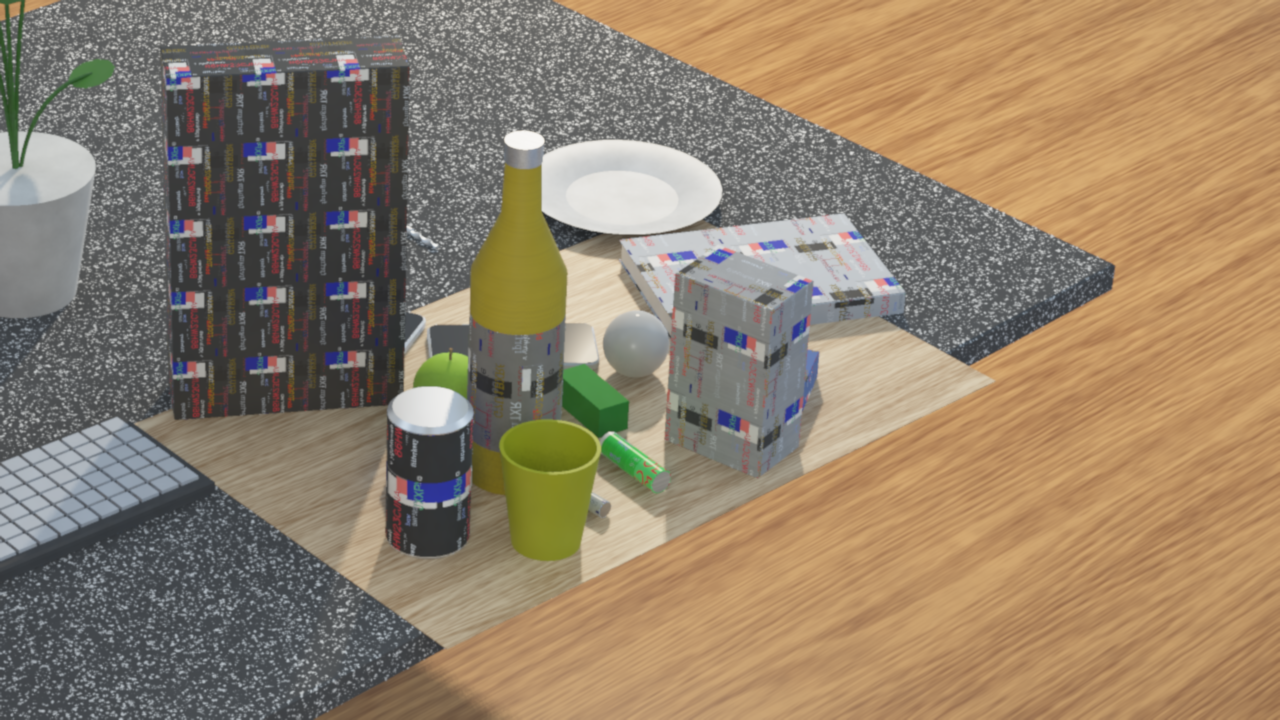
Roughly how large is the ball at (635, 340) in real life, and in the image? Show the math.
True span ≈ 5.6 cm
Endpoints: (635, 311), (635, 377)
Span in the image = 377 - 311 = 66 px
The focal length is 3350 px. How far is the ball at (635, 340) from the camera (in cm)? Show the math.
Depth = focal length * true span / span in the image = 3350 * 5.6 / 66 = 284.2 cm
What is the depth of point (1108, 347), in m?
4.129
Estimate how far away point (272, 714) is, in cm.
243.2
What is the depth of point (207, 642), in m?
2.499
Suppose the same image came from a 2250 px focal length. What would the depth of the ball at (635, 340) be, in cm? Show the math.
Depth = focal length * true span / span in the image = 2250 * 5.6 / 66 = 190.9 cm
